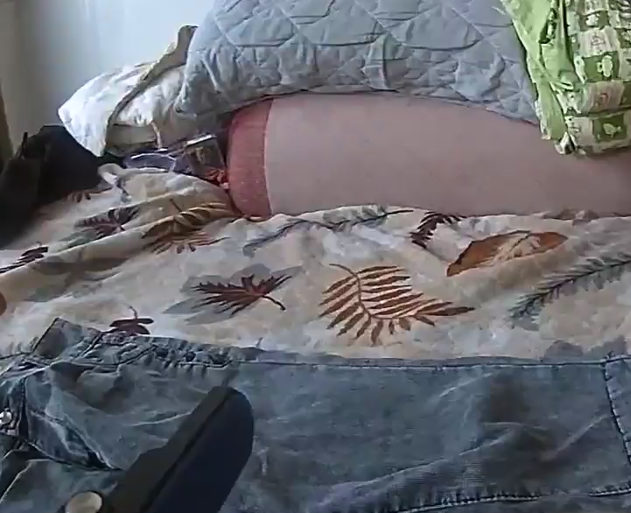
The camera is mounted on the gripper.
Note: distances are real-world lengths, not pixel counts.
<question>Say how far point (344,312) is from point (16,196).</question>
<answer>696 millimetres.</answer>
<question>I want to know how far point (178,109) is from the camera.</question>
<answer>882 millimetres.</answer>
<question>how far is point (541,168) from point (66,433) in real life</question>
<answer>664 millimetres.</answer>
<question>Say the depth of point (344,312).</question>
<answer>571 millimetres.</answer>
